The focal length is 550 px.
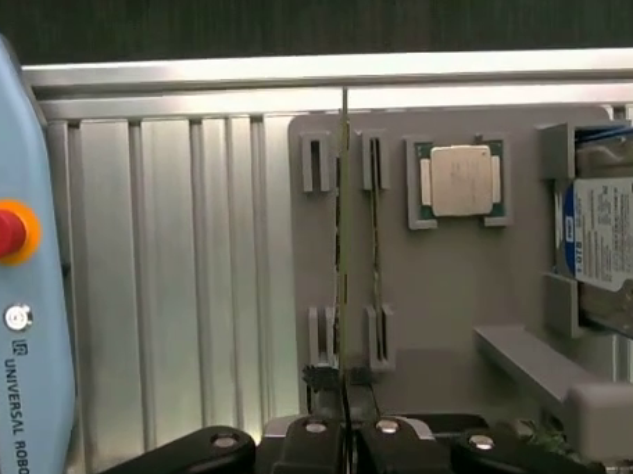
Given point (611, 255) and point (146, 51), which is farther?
point (146, 51)

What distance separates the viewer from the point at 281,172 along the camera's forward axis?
354 mm

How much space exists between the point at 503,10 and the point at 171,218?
1.087 metres

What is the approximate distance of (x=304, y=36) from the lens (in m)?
1.173

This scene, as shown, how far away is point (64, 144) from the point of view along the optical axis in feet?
1.151

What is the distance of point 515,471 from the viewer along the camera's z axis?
0.305 ft

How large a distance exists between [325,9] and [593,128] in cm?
97.3

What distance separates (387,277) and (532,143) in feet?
0.419

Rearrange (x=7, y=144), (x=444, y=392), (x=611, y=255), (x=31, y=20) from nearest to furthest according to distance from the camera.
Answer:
(x=611, y=255)
(x=7, y=144)
(x=444, y=392)
(x=31, y=20)

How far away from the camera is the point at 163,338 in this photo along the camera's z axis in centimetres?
36.3

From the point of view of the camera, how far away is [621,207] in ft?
0.898

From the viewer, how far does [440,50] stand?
3.884ft

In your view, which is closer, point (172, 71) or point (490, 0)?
point (172, 71)

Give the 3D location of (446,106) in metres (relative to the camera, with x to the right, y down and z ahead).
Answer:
(0.085, -0.086, 0.354)

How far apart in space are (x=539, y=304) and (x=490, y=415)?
3.12 inches

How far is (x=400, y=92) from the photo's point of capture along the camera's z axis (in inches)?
14.00

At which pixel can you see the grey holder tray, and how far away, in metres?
(457,320), 0.357 metres

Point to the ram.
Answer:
(347, 236)

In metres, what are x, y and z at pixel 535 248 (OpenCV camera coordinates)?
(0.142, 0.008, 0.355)
